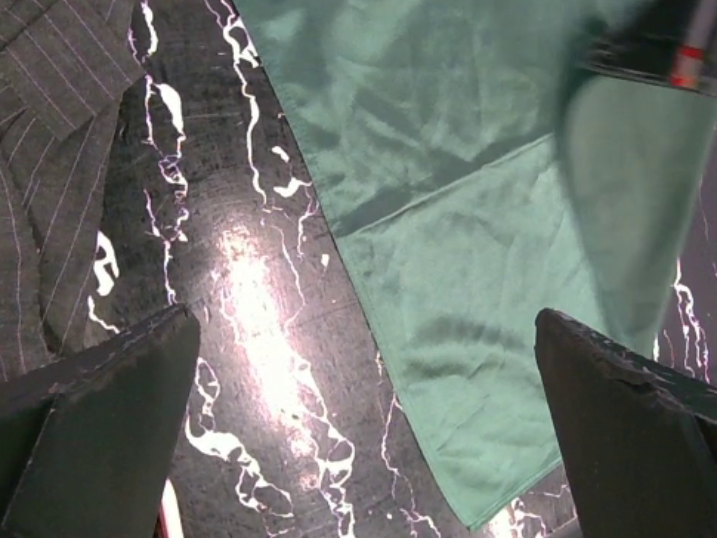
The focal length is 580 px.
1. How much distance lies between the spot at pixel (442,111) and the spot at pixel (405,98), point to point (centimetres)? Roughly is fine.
3 cm.
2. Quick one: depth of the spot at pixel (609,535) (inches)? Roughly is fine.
4 in.
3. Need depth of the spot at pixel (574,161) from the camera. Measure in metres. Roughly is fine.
0.43 m.
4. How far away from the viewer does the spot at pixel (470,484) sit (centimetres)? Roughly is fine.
41 cm.
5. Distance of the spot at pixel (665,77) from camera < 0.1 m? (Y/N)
N.
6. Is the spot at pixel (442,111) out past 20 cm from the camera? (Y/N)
Y.
